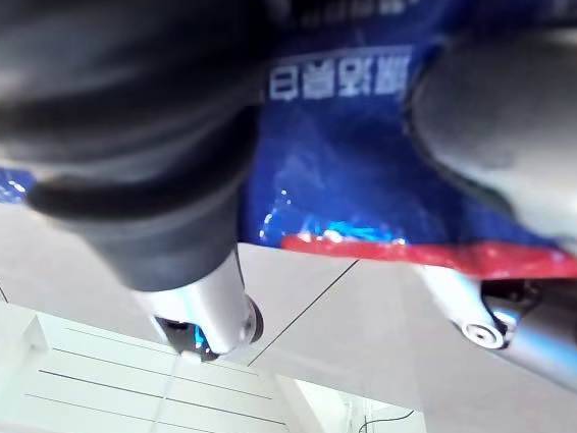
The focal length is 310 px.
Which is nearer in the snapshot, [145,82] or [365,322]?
[145,82]

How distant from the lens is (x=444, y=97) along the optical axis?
58 millimetres

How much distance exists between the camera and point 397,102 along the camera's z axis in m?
0.073

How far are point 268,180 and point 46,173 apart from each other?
0.049 meters

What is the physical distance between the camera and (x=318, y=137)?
8.9 cm

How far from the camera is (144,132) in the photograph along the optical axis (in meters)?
0.057

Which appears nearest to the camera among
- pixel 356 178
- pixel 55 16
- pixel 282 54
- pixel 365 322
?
pixel 55 16

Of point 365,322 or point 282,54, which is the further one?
point 365,322

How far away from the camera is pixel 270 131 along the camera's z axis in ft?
0.248

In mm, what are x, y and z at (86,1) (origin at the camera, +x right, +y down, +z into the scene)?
(-28, -30, 42)

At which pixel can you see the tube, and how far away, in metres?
(354, 128), 0.092 metres

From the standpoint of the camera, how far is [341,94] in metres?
0.090

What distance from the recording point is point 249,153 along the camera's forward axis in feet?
0.240

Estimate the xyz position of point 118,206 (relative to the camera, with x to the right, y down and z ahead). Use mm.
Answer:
(-37, -2, 66)

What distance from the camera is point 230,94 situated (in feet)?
0.204

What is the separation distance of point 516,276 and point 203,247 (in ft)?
0.246

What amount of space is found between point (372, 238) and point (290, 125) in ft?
0.122

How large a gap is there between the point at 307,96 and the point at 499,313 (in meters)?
0.091
